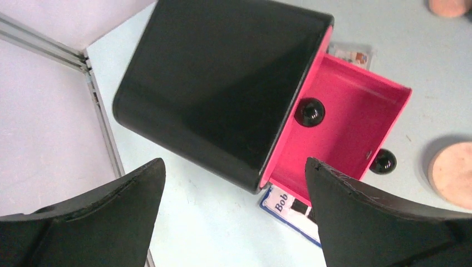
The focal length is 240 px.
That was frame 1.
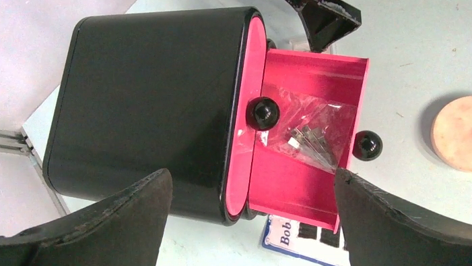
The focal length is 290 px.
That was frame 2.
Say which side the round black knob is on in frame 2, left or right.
right
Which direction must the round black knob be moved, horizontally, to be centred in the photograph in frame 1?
left
